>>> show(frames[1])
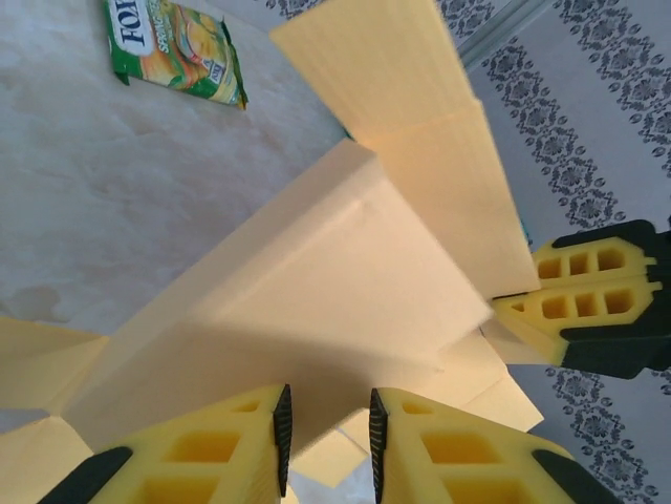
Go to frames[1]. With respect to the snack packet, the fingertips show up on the right side of the frame.
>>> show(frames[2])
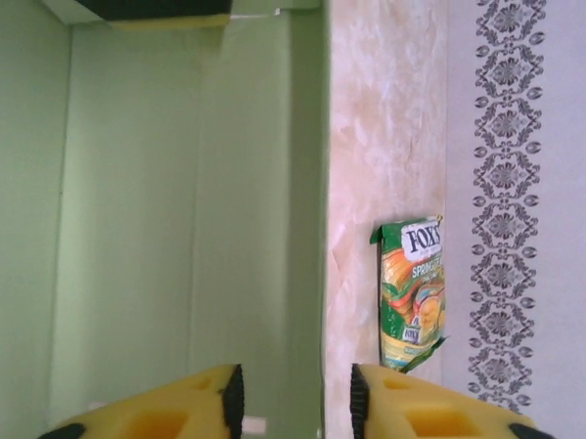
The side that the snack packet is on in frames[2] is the right.
